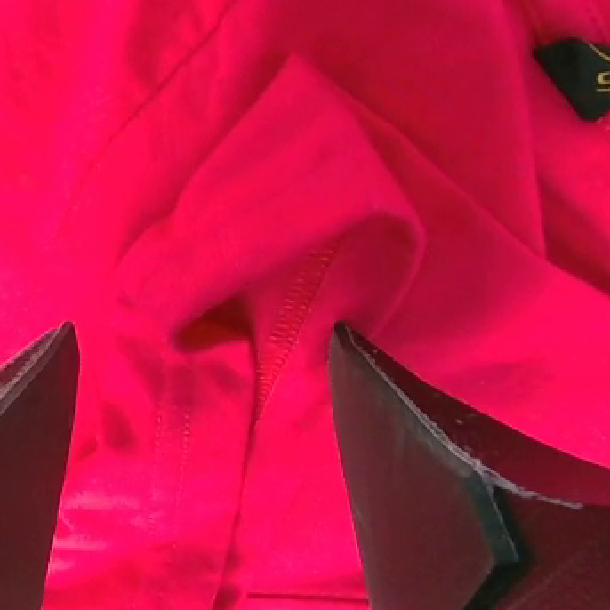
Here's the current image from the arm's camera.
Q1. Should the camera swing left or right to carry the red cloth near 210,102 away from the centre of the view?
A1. right

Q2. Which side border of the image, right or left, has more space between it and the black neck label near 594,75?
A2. left

